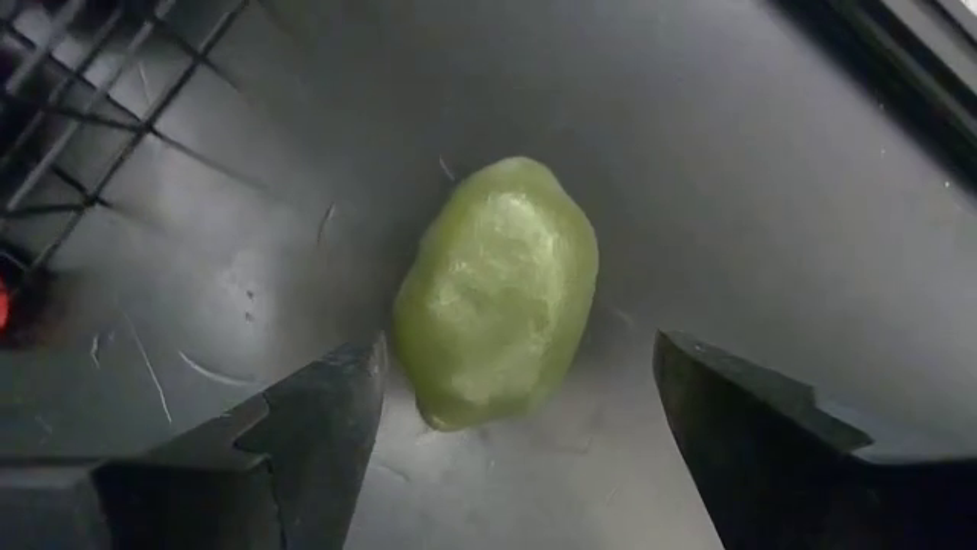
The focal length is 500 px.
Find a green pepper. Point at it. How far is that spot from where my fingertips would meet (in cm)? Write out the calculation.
Where the fingertips would meet: at (535, 356), depth ≈ 10.9 cm
Green pepper: at (496, 289), depth ≈ 12.9 cm
Ahead = object depth - fingertip depth = 12.9 - 10.9 = 2.0 cm
Right of the fingertips ≈ -0.8 cm
Down from the fingertips ≈ -1.4 cm
Straight-line distance = sqrt(ahead^2 + right^2 + down^2) = sqrt(2.0^2 + (-0.8)^2 + (-1.4)^2) = 2.6 cm
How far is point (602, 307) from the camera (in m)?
0.178
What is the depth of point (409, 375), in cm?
13.6
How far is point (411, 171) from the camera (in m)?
0.171
